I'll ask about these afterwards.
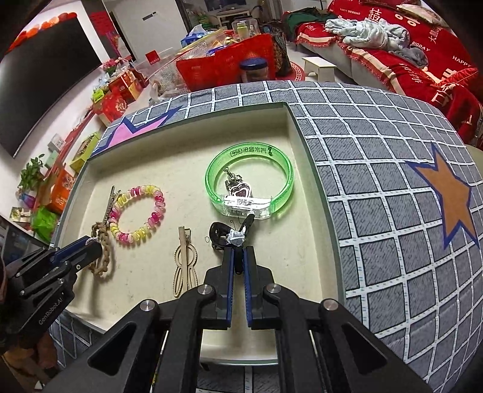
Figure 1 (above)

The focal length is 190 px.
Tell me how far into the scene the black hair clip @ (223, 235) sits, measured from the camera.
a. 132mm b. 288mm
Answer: a. 132mm
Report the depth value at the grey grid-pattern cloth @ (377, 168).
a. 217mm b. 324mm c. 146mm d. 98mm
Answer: c. 146mm
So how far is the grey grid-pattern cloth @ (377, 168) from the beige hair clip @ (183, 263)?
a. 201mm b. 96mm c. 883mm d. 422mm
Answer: a. 201mm
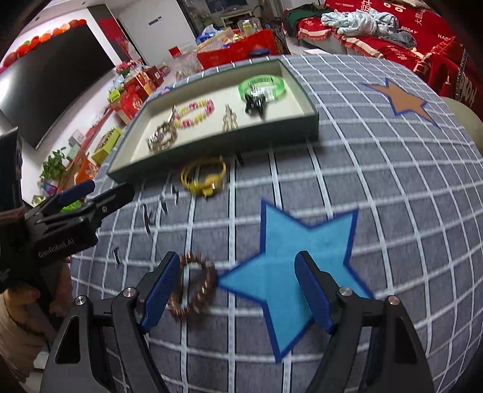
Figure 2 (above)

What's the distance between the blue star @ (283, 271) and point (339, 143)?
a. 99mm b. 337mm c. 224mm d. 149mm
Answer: d. 149mm
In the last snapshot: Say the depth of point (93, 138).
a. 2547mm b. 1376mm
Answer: b. 1376mm
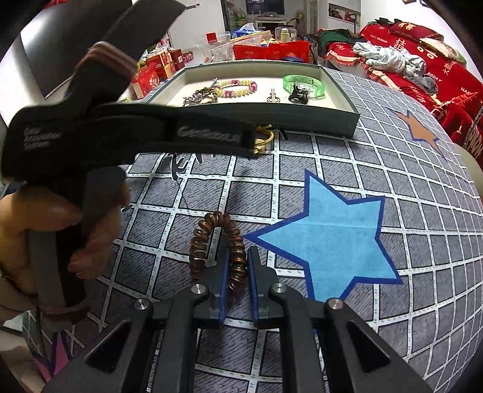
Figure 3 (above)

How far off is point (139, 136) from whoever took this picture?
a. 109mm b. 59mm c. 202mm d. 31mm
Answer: b. 59mm
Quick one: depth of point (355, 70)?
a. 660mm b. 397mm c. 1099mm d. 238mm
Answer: c. 1099mm
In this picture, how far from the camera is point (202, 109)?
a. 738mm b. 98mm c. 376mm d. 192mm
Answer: d. 192mm
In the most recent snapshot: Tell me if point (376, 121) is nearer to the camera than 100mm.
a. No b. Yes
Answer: a. No
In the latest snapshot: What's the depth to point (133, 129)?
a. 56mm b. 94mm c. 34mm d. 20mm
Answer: a. 56mm
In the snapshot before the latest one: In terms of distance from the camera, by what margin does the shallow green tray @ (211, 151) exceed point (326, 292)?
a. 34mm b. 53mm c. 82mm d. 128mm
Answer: d. 128mm
